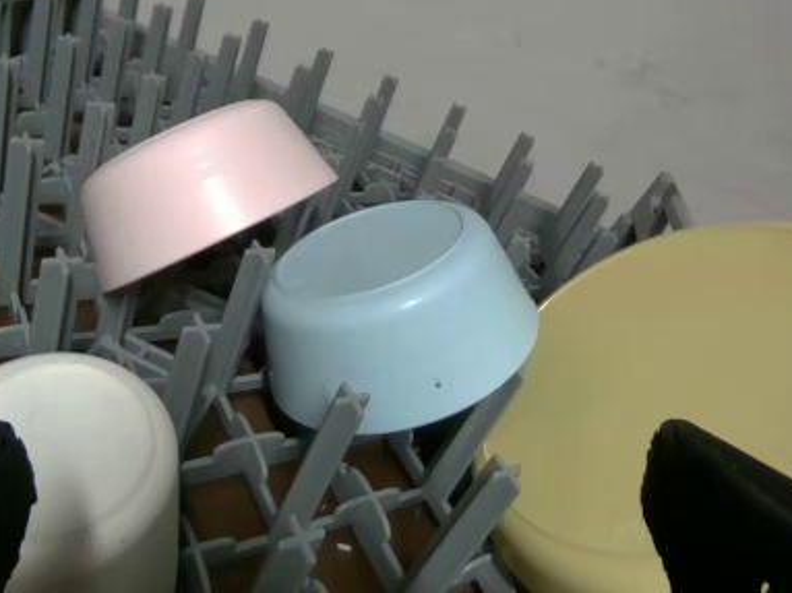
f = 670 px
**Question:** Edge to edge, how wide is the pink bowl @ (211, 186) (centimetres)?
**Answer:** 5.0 cm.

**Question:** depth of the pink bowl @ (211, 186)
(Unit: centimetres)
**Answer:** 25.7 cm.

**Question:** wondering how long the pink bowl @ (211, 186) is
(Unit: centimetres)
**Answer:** 9.8 cm.

